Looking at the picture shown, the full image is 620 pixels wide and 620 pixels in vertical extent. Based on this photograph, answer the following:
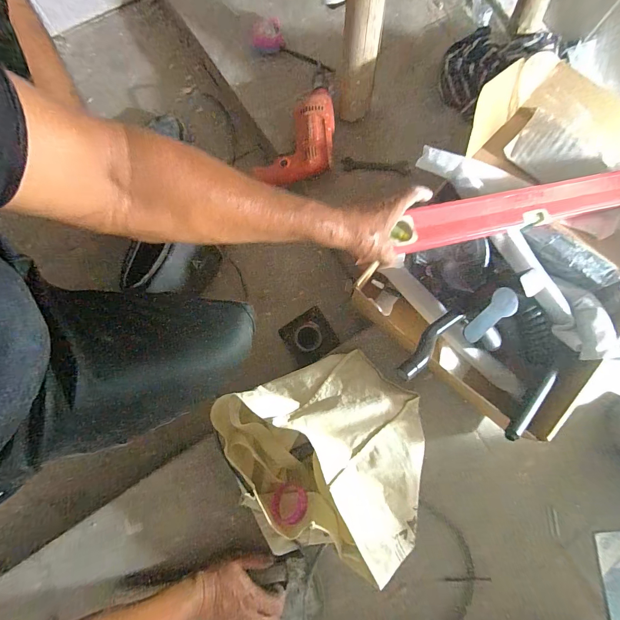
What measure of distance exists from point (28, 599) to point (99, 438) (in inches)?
13.55

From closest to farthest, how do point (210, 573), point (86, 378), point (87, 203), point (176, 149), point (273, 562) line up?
point (87, 203)
point (176, 149)
point (86, 378)
point (210, 573)
point (273, 562)

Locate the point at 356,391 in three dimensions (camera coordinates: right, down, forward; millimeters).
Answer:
(79, 139, 564)

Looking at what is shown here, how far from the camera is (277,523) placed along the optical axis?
0.491 m

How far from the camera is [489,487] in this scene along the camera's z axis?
0.588 metres

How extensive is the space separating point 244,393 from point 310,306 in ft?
0.875

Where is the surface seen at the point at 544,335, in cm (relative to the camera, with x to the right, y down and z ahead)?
(39.1, 4.3, 55.0)

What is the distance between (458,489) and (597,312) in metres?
0.377

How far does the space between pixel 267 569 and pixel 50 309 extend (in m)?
0.499

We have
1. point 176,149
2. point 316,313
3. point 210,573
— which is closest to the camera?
point 176,149

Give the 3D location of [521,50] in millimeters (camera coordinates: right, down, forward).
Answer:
(425, -522, 663)

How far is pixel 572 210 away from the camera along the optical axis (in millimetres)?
522

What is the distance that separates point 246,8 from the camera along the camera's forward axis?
0.761 metres

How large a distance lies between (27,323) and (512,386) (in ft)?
2.237

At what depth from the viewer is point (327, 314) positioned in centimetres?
72.5

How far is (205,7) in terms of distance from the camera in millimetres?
756

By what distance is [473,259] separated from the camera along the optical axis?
0.562m

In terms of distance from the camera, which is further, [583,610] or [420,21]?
[420,21]

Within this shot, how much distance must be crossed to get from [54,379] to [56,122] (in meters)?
0.302

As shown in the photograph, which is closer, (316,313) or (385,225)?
(385,225)

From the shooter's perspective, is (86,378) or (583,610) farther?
(583,610)

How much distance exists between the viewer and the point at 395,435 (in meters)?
0.545

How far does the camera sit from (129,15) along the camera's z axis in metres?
0.795
